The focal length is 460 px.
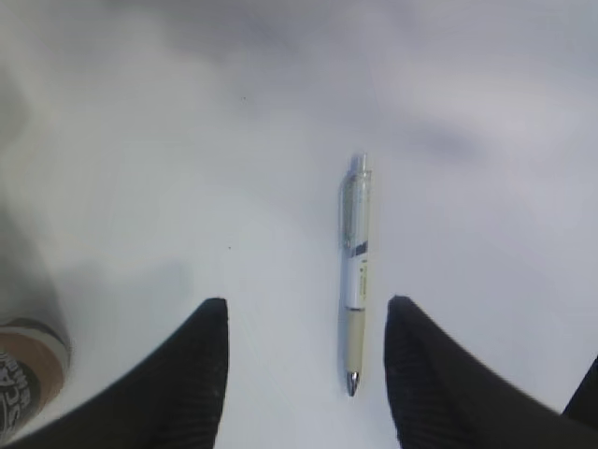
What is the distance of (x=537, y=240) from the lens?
285 mm

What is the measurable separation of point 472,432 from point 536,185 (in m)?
0.25

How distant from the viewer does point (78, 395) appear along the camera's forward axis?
11.15 inches

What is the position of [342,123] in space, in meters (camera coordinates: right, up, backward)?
(0.026, 0.052, -0.278)

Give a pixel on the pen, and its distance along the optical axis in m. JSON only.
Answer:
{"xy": [355, 270], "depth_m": 0.273}

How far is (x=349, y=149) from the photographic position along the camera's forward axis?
279mm

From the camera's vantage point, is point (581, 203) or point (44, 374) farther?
point (581, 203)

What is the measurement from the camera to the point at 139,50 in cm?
27.3

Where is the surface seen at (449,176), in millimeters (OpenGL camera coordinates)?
(92, 20, -281)

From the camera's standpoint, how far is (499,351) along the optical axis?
28.8 centimetres

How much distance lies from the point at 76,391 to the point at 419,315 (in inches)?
10.09

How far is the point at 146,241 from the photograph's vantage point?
0.28 m

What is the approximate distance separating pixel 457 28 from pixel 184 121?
0.566ft

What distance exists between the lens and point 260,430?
0.943ft

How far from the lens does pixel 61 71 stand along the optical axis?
0.27 m

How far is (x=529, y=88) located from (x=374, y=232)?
0.13 m

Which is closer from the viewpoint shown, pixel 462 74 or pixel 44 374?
pixel 44 374
